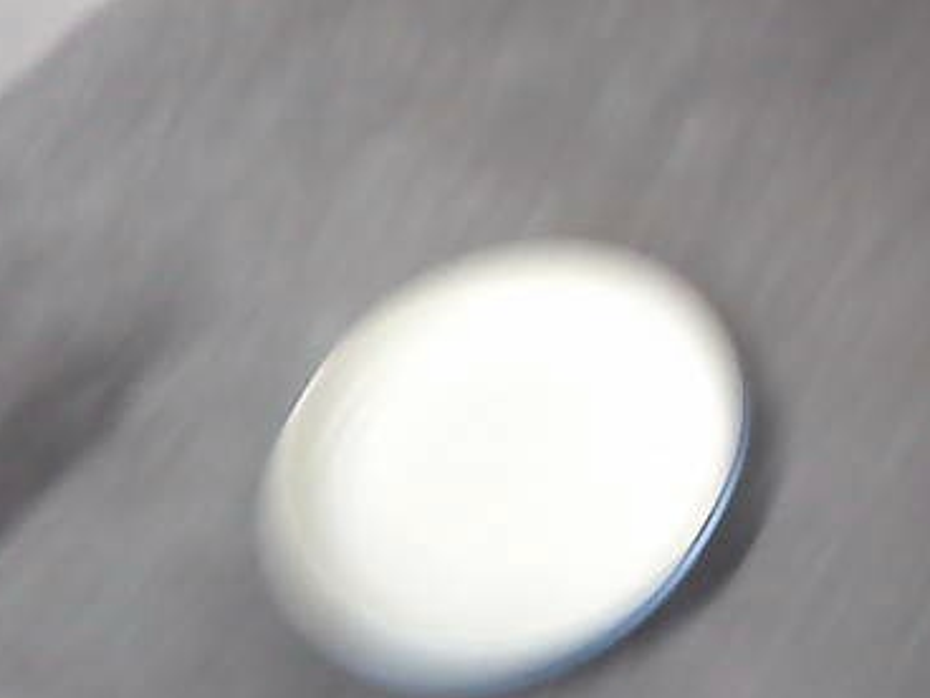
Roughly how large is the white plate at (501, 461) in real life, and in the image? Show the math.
Physical size ≈ 25.0 cm
Edges: (351, 669), (660, 266)
Size in pixels = sqrt((660 - 351)^2 + (669 - 266)^2) = 508 px
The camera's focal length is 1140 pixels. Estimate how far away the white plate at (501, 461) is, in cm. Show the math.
Distance = focal length * physical size / size in pixels = 1140 * 25.0 / 508 = 56.1 cm
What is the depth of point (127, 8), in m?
0.835
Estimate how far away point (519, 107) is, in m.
0.671
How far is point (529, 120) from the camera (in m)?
0.662
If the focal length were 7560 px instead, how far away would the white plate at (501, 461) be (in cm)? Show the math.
Distance = focal length * physical size / size in pixels = 7560 * 25.0 / 508 = 372.0 cm
